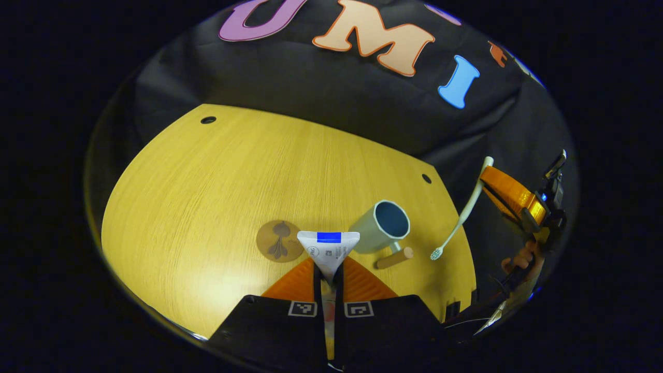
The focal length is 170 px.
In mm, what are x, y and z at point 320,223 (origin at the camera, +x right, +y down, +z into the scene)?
(-22, 68, 296)

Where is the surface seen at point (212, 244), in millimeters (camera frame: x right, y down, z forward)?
(-183, 95, 192)

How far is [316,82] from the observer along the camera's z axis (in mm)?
425

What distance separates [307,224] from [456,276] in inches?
17.54

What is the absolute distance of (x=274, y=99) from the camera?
0.465m

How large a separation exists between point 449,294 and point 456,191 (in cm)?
78.2

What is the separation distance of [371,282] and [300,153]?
1.257ft

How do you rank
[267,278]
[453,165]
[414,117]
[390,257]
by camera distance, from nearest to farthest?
1. [267,278]
2. [390,257]
3. [414,117]
4. [453,165]

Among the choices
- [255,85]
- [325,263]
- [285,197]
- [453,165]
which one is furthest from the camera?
[453,165]

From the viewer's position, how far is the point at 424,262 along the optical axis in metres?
0.312

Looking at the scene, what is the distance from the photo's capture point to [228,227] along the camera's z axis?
222 mm

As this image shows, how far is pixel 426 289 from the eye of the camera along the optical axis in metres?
0.259

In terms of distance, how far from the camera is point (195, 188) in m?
0.234

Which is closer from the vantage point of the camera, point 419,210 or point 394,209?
point 394,209

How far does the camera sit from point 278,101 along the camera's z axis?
47.4 cm

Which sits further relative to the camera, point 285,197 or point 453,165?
point 453,165

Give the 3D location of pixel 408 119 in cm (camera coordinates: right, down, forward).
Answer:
(29.0, -30.7, 53.5)

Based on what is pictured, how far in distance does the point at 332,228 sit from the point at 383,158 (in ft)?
1.248

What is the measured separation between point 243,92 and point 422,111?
0.661 meters

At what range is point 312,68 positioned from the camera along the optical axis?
14.96 inches

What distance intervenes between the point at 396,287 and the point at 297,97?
0.651m

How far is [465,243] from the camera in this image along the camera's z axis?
42.2 centimetres
